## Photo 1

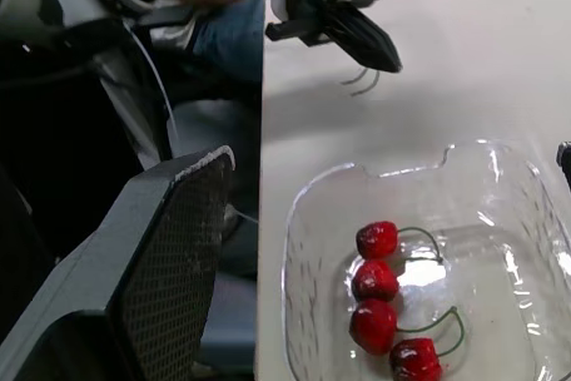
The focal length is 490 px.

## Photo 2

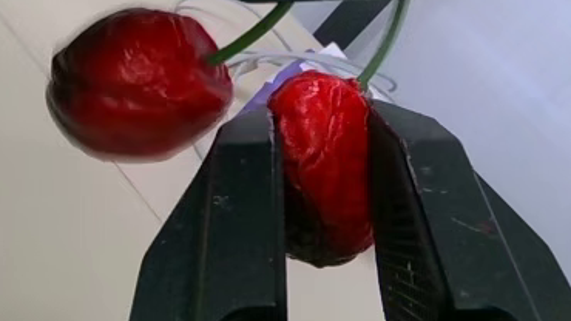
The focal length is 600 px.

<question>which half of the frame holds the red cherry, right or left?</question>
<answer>left</answer>
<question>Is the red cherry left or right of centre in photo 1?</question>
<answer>right</answer>
